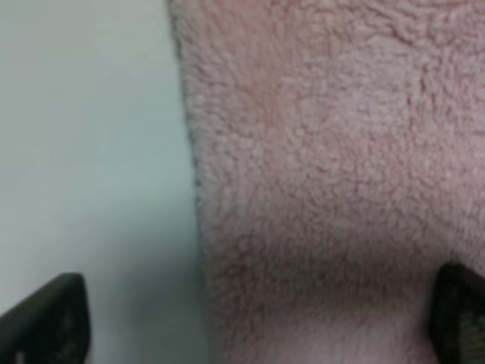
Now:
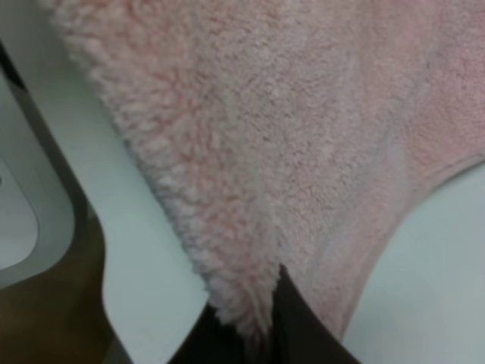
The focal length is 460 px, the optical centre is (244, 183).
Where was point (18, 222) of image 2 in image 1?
out of view
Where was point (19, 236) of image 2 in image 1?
out of view
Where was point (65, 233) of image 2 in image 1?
out of view
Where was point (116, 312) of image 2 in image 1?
out of view
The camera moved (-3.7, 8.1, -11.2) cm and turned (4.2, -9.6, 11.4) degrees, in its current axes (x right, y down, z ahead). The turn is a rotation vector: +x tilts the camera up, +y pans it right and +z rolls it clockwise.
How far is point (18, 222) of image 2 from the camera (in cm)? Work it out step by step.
Match in image 1: out of view, so can't triangulate
Depth by eye ≈ 25.7 cm
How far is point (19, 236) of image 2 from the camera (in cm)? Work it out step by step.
Match in image 1: out of view, so can't triangulate
Depth by eye ≈ 26.0 cm
